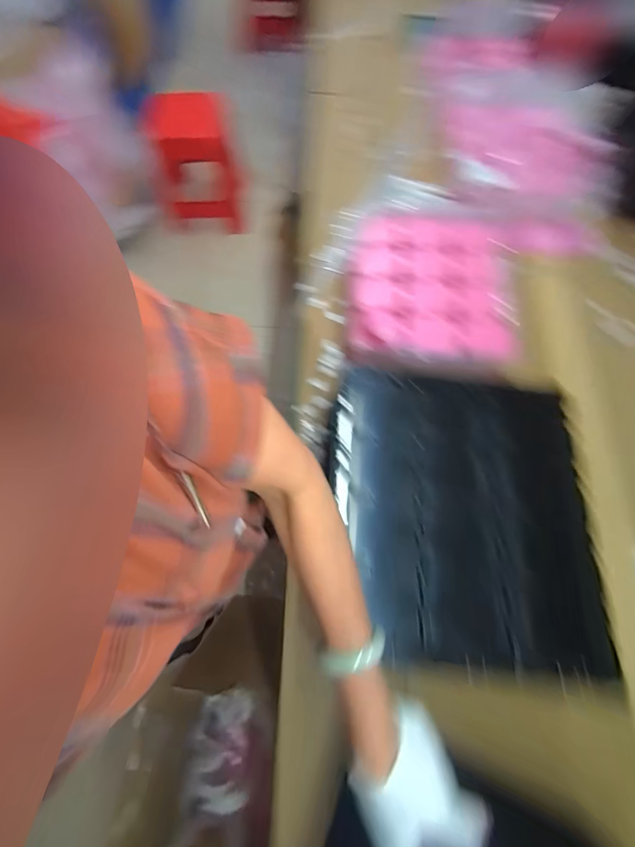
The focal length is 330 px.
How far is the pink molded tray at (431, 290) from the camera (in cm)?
65.5
